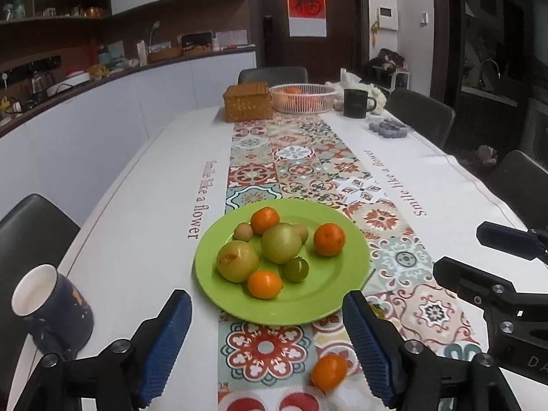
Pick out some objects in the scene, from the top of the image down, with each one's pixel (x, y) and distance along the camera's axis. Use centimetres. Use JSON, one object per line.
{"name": "brown woven basket", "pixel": [195, 50], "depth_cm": 159.5}
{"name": "brown woven basket", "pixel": [168, 53], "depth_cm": 156.8}
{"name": "black chair", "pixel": [274, 76], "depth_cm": 121.9}
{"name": "white plastic basket", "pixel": [294, 98], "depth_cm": 85.5}
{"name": "brown woven basket", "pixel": [252, 101], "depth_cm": 81.1}
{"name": "black mug", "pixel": [355, 102], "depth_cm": 80.2}
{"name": "black chair", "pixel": [431, 118], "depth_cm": 69.2}
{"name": "orange tangerine", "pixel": [265, 217], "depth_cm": 35.8}
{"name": "orange tangerine", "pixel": [329, 239], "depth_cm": 32.0}
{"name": "orange tangerine", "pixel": [262, 284], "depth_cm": 27.9}
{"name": "green plate", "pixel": [322, 293], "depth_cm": 28.4}
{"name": "orange tangerine", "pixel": [331, 369], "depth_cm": 20.2}

